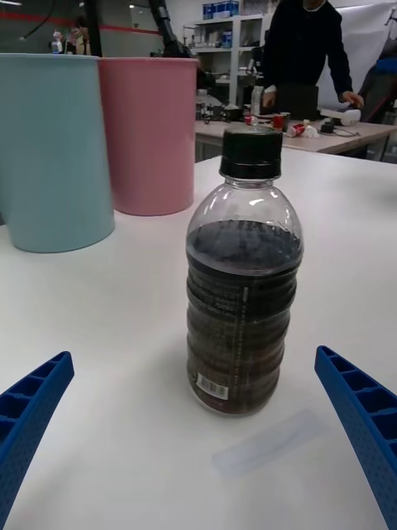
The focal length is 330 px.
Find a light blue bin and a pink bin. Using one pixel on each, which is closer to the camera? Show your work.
Light blue bin: at (54, 170), depth ≈ 37.8 cm
Pink bin: at (149, 118), depth ≈ 45.5 cm
Compare the depths: 37.8 < 45.5
Closer to the camera: light blue bin
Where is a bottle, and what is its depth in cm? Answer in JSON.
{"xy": [244, 252], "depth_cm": 16.7}
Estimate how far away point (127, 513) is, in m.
0.177
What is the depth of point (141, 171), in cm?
49.5
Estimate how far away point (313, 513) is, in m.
0.179
